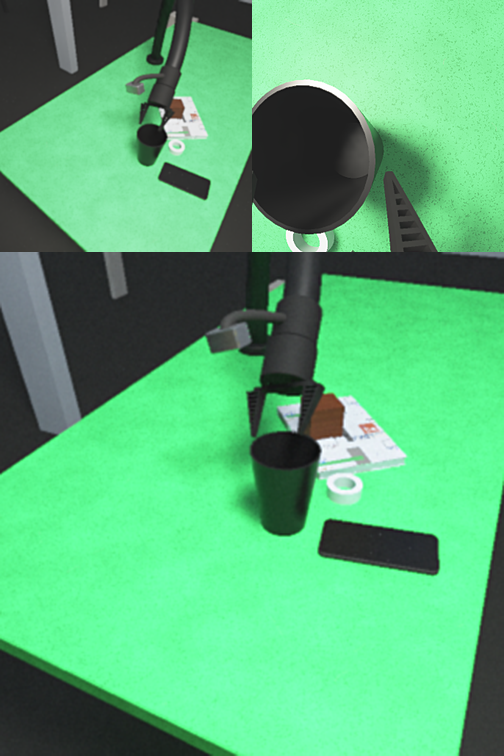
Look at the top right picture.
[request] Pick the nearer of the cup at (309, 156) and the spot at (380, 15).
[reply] The cup at (309, 156) is closer.
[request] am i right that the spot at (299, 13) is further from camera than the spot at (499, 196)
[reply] yes
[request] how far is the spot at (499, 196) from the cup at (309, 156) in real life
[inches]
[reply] Around 7.3 inches, point to point.
